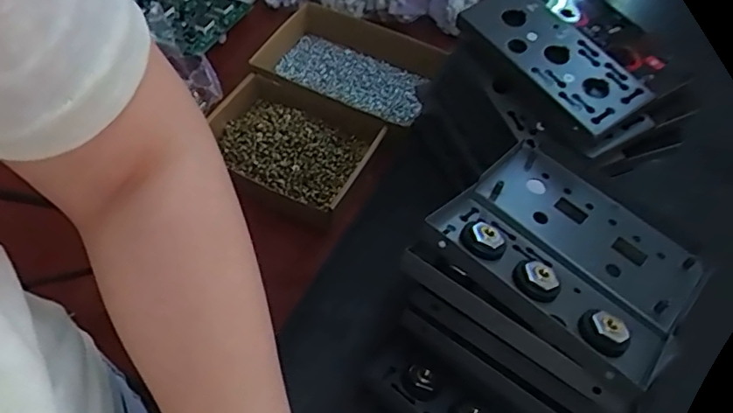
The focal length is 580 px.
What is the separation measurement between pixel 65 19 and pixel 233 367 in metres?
0.16

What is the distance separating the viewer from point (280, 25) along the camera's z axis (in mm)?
749

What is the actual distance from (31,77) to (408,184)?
44.3cm

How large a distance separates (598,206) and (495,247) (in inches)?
4.22

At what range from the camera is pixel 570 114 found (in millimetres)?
447

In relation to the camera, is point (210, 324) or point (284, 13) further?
point (284, 13)

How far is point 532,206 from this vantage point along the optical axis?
1.387ft

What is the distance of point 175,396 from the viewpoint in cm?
26.5

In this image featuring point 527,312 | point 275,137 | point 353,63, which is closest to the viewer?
point 527,312

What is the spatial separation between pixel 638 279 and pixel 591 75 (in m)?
0.17

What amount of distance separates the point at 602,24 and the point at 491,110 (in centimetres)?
12.2

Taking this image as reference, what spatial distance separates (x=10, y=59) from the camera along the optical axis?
7.14 inches

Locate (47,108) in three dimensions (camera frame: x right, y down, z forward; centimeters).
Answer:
(-10.9, -3.4, 19.8)

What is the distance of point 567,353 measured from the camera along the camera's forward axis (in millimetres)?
336

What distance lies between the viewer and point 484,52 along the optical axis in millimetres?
490

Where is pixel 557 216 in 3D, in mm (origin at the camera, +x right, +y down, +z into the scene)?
(139, 7, 422)

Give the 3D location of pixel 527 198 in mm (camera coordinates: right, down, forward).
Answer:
(119, -6, 426)

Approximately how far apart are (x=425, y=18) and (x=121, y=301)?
62.2 cm

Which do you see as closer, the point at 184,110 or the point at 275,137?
the point at 184,110

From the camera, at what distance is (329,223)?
1.817 ft

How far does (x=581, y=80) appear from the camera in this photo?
46.1 cm

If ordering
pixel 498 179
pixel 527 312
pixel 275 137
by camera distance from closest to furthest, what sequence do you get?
pixel 527 312
pixel 498 179
pixel 275 137

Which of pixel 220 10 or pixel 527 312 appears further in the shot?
pixel 220 10
